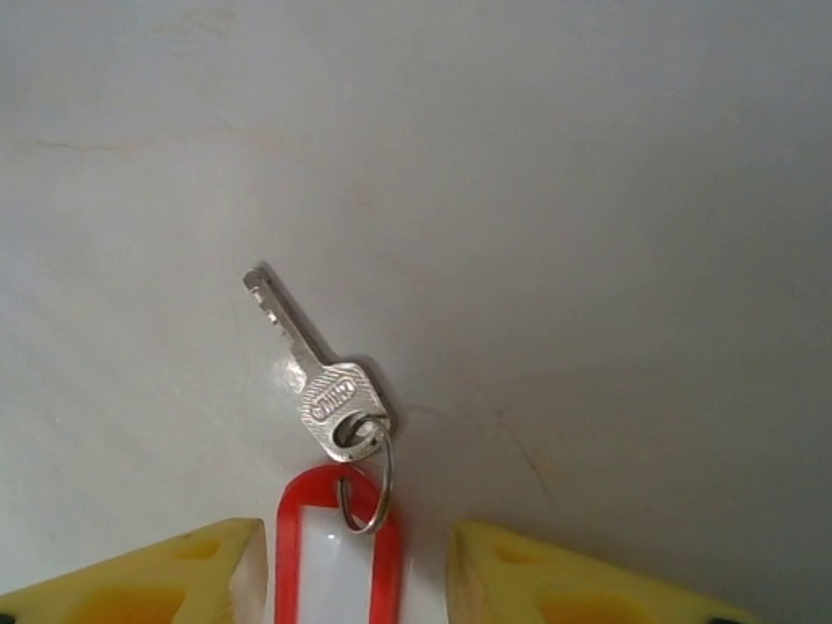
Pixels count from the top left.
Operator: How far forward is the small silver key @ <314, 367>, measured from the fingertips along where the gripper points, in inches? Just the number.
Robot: 0.8
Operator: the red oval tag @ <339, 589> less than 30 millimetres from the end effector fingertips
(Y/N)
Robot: Y
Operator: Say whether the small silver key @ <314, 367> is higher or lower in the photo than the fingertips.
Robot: higher
